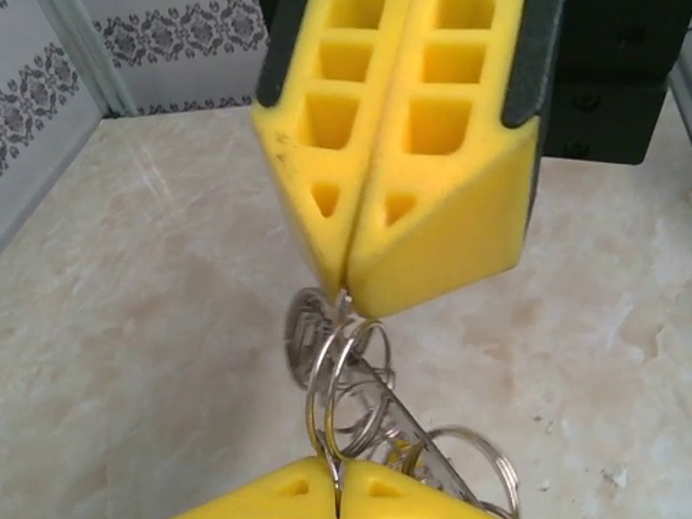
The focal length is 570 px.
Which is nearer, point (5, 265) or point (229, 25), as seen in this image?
point (5, 265)

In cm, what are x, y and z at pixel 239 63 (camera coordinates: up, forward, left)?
(26.9, 78.7, 14.7)

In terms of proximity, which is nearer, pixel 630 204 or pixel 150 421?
pixel 150 421

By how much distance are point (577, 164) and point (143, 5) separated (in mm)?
585

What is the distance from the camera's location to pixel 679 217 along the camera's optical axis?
463mm

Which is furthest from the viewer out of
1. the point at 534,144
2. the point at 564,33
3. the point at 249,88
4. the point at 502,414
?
the point at 249,88

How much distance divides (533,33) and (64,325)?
0.525 metres

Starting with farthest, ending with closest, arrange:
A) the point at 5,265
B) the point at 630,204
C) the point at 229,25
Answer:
the point at 229,25
the point at 5,265
the point at 630,204

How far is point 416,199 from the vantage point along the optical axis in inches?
3.54

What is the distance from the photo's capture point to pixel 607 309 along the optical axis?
1.358 ft

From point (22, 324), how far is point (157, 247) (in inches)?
5.73

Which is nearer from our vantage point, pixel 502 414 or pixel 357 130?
pixel 357 130

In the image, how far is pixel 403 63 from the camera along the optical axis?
9.8 cm

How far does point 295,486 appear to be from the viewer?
81 mm

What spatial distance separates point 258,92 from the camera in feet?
0.343

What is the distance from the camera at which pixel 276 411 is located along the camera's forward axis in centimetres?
40.8

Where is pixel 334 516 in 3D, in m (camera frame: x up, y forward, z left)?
(-0.033, 0.071, 0.001)

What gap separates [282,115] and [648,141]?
9.6 cm

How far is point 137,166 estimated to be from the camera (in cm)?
69.1

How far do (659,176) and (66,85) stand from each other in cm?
73.9

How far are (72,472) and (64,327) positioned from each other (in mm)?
158

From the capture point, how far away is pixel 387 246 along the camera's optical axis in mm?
89

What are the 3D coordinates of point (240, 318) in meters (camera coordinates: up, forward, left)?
(-0.051, 0.480, 0.090)
